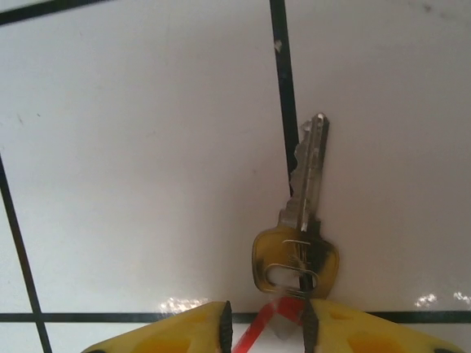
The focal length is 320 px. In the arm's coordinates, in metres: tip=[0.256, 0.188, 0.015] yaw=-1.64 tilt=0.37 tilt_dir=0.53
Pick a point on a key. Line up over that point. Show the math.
Key: at (297, 252)
Spot straight below the gripper: (271, 307)
Offset right in the image ≈ 0.008 m
Offset up in the image ≈ 0.019 m
Image right, in the arm's axes = (cos(yaw), sin(yaw)) = (cos(-1.64), sin(-1.64)) = (-0.069, -0.998)
Image up, in the arm's axes = (-sin(yaw), cos(yaw)) = (0.998, -0.069)
Move = offset right * image right + offset up * image up = 0.008 * (-0.069, -0.998) + 0.019 * (0.998, -0.069) = (0.018, -0.009) m
Goal = tip + move = (0.256, 0.188) + (0.018, -0.009) = (0.274, 0.179) m
Length of the move = sqrt(0.018^2 + (-0.009)^2) = 0.02012 m
Lined up before the move (within 0.02 m)? 0.02012 >= 0.02, so no
